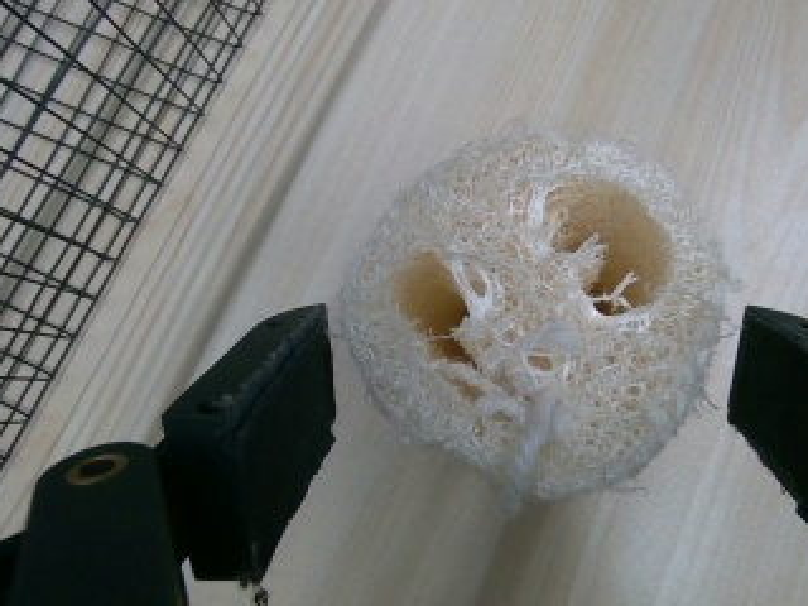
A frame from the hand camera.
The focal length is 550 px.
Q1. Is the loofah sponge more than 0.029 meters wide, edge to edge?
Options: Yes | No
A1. Yes

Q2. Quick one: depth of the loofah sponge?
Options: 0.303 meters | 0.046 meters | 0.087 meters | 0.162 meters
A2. 0.087 meters

